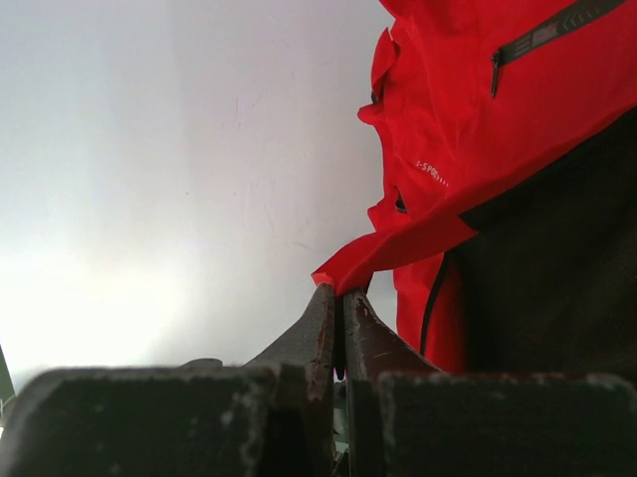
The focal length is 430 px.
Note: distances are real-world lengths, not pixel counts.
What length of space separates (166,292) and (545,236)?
85.1cm

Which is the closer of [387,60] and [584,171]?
[584,171]

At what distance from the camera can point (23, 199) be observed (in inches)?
35.30

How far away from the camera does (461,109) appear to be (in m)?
0.392

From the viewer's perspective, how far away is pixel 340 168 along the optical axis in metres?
0.828

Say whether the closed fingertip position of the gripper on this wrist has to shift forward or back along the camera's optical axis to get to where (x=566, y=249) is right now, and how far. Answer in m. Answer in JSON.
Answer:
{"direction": "forward", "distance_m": 0.076}

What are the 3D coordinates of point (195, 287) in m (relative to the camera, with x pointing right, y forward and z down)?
(-0.264, 0.940, 0.106)

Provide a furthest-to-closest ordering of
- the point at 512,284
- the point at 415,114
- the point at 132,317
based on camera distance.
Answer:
the point at 132,317, the point at 415,114, the point at 512,284

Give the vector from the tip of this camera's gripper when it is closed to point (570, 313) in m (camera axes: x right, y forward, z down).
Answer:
(0.129, 0.075, 0.023)

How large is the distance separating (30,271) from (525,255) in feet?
3.357

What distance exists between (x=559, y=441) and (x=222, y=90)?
84.0 cm

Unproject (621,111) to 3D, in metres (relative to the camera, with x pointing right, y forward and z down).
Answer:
(0.130, 0.175, -0.054)

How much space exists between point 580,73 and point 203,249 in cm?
79.5

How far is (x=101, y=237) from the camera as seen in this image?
0.912 m

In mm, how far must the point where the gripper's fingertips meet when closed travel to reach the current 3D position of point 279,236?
742

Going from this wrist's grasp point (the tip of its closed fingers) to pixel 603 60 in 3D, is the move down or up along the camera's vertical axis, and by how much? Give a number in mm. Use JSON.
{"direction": "up", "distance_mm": 105}

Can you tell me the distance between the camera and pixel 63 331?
100.1cm

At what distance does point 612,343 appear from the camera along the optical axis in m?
0.187

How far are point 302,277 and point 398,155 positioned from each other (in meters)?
0.421

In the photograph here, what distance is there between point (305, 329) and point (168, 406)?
0.068 m

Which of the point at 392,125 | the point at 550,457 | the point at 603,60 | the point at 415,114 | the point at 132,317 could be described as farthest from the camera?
the point at 132,317

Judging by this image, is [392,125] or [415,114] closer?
[415,114]

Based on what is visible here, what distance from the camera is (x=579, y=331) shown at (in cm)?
21.6

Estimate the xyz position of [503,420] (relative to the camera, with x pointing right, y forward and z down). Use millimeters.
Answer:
(14, 31, 14)

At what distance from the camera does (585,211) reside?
0.205m

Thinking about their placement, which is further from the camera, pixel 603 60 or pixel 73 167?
pixel 73 167

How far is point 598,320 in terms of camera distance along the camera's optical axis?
7.79 inches
